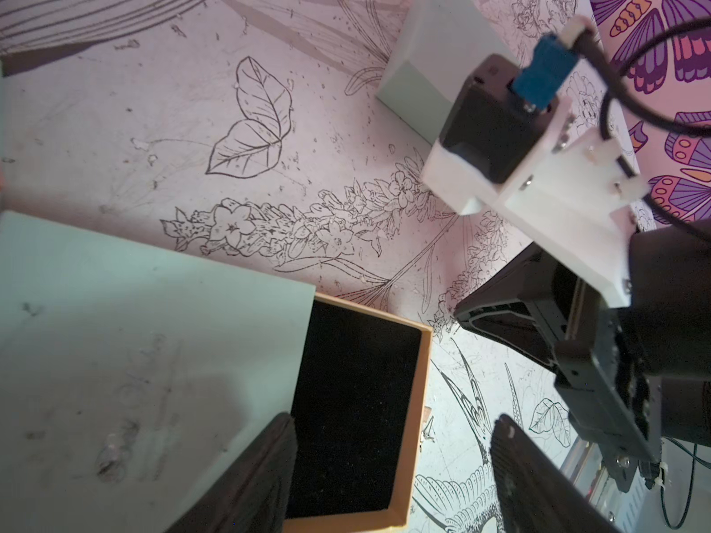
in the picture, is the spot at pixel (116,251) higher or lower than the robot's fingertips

higher

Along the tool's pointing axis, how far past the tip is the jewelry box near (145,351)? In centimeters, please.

1.0

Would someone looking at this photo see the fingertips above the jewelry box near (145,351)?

no

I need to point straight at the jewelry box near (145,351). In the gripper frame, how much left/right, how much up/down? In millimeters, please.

left by 78; up by 22

